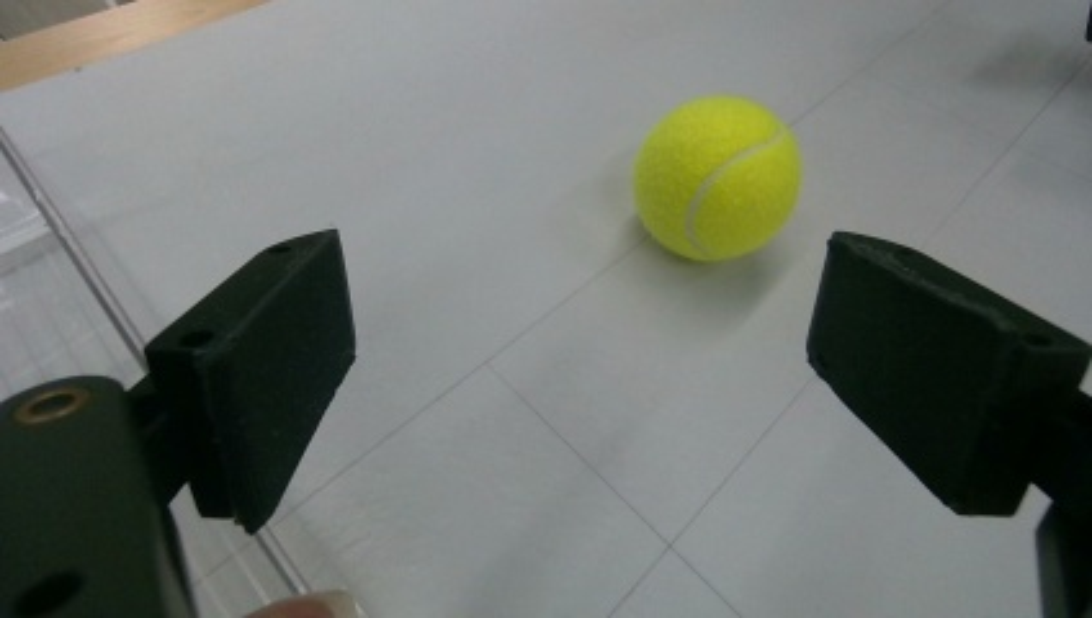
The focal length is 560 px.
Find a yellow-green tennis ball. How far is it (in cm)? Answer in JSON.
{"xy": [717, 160], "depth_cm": 20.3}
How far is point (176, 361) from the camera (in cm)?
6.4
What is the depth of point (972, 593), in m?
0.178
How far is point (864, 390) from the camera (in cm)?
8.6
